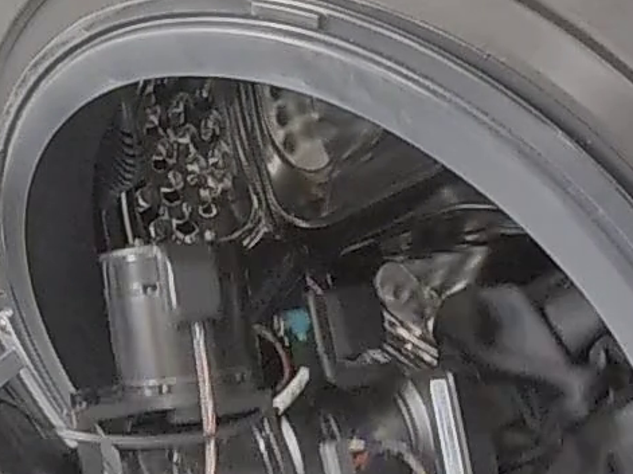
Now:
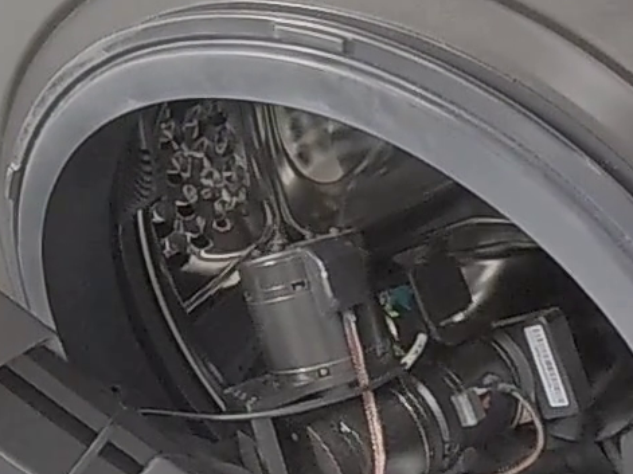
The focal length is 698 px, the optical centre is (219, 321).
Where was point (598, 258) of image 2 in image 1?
[574, 234]
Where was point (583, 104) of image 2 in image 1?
[561, 81]
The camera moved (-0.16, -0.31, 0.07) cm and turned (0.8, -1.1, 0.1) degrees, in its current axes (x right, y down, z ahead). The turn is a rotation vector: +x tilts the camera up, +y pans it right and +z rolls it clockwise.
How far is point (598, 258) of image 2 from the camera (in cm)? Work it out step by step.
Match in image 1: (574, 234)
Lens distortion: too large to triangulate
Depth ≈ 13.8 cm
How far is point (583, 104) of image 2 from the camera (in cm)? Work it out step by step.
Match in image 1: (561, 81)
Lens distortion: too large to triangulate
Depth ≈ 12.7 cm
